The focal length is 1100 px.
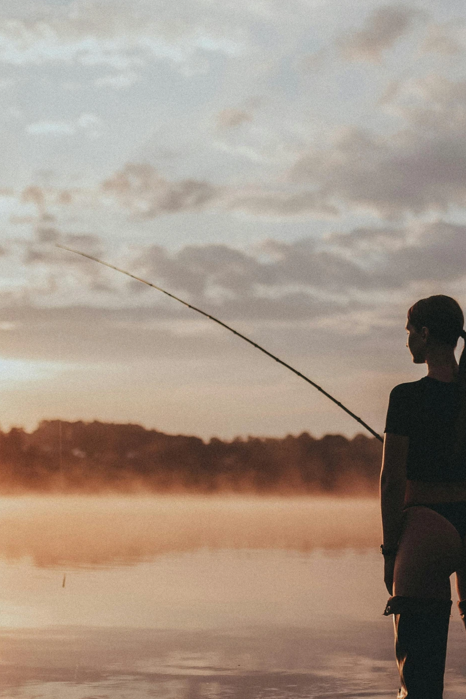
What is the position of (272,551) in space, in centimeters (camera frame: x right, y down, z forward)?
(87, 439, 2409)

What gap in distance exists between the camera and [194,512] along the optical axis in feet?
197

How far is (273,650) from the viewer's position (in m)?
10.1

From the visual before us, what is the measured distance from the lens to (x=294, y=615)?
1266 centimetres

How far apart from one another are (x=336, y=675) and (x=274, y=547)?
17334mm

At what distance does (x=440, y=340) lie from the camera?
16.1 feet

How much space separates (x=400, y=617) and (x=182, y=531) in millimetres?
30930

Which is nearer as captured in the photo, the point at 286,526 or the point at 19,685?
the point at 19,685

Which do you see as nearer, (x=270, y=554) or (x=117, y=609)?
(x=117, y=609)

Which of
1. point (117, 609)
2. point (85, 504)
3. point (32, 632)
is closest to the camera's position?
point (32, 632)

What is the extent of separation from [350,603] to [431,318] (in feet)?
31.6

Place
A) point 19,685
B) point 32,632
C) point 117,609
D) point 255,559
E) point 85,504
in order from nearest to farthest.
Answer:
point 19,685
point 32,632
point 117,609
point 255,559
point 85,504

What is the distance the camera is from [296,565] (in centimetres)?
2016

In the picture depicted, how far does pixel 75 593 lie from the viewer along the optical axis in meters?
15.0

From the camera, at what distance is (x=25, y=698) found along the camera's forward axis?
7690 millimetres

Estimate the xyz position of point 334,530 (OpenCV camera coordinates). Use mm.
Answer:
(3383, 6009, 36682)

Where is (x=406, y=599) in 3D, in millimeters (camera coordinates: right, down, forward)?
(742, 1065, 4724)

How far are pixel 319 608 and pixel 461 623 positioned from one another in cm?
186

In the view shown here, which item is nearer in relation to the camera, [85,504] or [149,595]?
[149,595]

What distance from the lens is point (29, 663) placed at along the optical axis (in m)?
9.26

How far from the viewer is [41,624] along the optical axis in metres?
11.7

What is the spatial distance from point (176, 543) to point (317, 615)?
1512 cm

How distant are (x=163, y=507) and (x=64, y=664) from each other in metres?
62.2
